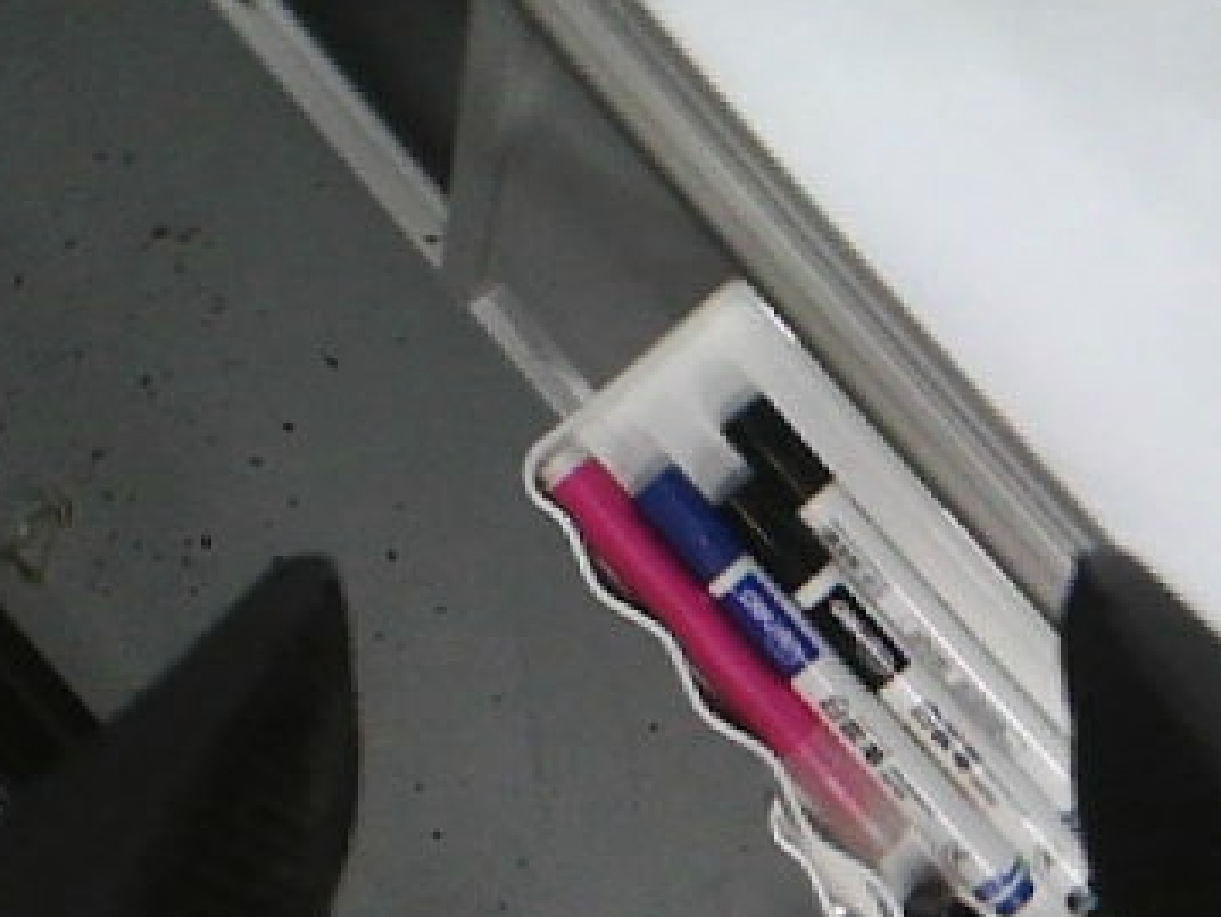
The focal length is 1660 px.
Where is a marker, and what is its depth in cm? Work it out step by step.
Pixel: (960, 836)
Edge pixels: (653, 478), (1018, 906)
Size in the image = sqrt((1018 - 653)^2 + (906 - 478)^2) = 563 px
Real size: about 14.1 cm
Depth = focal length * real size / size in the image = 1660 * 14.1 / 563 = 41.6 cm
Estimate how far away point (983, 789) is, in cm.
42.6
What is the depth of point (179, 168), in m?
1.11
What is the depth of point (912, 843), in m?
0.42
